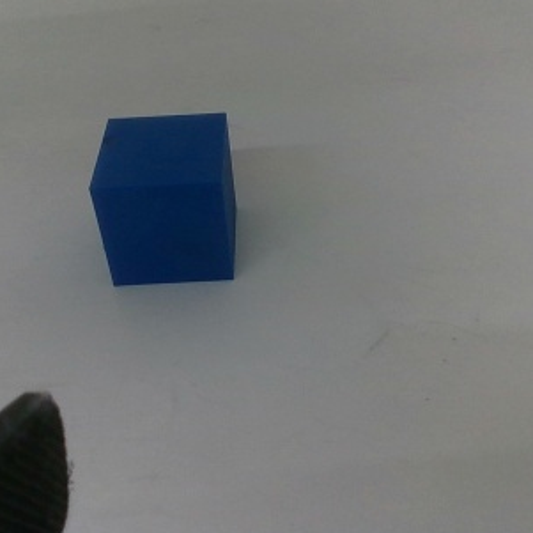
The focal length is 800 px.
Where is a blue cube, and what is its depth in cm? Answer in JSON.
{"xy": [165, 197], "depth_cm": 30.3}
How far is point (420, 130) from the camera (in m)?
0.41
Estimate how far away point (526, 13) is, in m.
0.51
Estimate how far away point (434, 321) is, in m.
0.31
